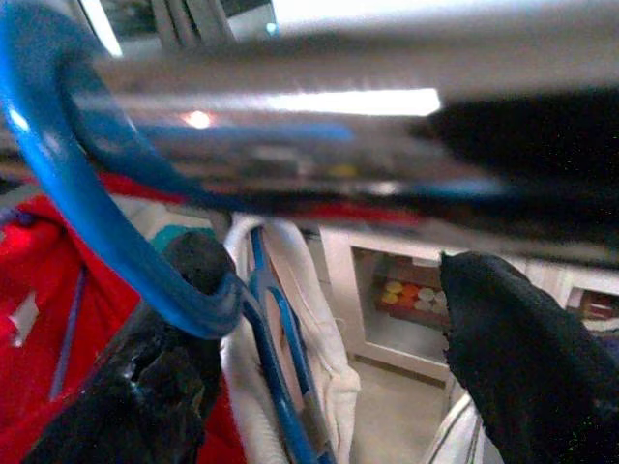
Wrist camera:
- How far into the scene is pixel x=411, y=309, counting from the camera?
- Approximately 34.7 inches
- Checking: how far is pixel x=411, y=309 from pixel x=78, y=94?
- Approximately 35.2 inches
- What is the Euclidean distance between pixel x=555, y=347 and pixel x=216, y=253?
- Approximately 2.6 inches
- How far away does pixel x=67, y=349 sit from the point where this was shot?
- Approximately 10.2 inches
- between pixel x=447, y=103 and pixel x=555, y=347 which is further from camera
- Pixel x=555, y=347
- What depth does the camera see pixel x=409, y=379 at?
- Approximately 33.8 inches
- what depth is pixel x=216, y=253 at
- Approximately 3.5 inches
